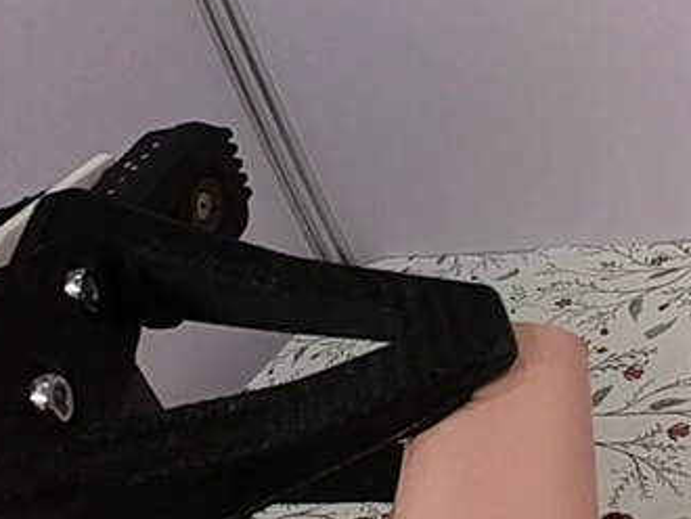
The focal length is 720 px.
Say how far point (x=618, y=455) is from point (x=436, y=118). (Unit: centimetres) 38.0 centimetres.
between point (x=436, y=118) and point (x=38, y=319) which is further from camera Point (x=436, y=118).
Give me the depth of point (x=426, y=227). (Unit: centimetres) 77.8 centimetres.
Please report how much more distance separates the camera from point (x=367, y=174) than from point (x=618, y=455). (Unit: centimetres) 35.8 centimetres.
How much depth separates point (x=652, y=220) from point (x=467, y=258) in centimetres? 15.3 centimetres.
